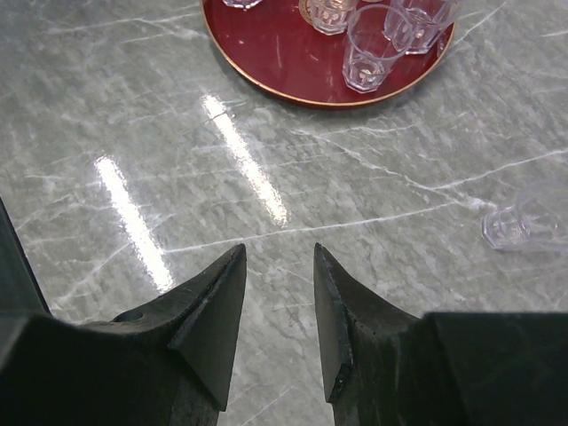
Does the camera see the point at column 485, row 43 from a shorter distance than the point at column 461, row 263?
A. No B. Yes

A. No

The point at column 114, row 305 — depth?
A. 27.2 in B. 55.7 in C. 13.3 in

C. 13.3 in

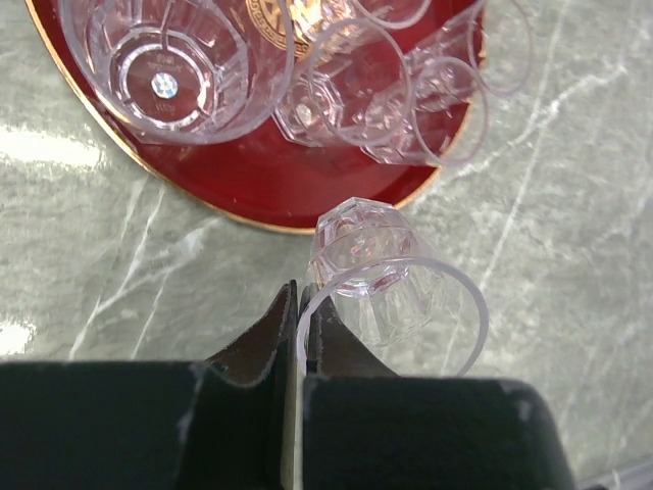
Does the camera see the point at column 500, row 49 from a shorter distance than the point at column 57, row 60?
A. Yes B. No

B. No

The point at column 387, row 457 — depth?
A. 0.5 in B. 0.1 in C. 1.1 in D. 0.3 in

C. 1.1 in

